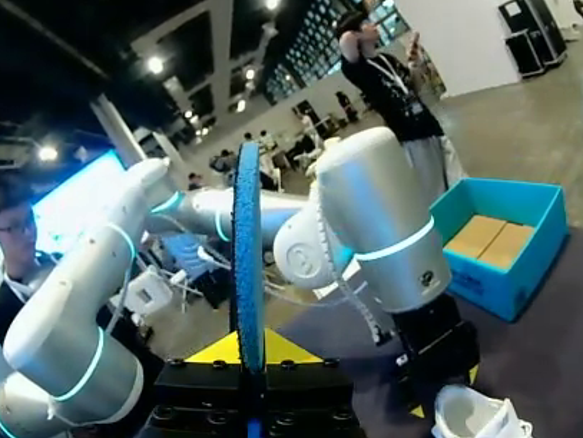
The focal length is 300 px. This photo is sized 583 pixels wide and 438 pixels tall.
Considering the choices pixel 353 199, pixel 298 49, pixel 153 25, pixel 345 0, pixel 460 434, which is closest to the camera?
pixel 353 199

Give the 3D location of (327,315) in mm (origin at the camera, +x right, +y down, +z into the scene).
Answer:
(117, 302, 912)

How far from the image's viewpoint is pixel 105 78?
4.888 m

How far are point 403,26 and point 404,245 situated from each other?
6915 millimetres

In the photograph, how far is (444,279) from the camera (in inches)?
11.52

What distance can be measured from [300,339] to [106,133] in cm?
668.5

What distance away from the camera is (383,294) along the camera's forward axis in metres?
0.303

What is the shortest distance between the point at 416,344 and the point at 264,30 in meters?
7.698

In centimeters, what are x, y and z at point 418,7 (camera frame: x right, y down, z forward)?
(262.3, -405.4, 443.0)

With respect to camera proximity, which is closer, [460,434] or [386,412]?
[460,434]

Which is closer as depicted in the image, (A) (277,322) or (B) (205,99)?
(A) (277,322)

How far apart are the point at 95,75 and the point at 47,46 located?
134.9 centimetres

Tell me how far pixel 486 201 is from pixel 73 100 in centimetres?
691.4

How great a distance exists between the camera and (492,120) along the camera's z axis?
341.1 cm

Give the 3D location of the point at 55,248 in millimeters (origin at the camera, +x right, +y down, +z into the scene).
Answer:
(-1405, 179, 1396)

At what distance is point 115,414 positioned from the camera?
266mm

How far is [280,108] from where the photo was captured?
6.975 metres

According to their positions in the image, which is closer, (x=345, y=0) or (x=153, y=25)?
(x=153, y=25)

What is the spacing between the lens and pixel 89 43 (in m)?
3.977

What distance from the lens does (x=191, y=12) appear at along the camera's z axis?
482.6cm

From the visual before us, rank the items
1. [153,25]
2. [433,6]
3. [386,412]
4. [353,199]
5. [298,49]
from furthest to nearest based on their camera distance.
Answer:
[298,49], [153,25], [433,6], [386,412], [353,199]

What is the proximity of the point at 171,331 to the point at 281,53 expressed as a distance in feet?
22.111

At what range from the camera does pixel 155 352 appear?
316.8cm
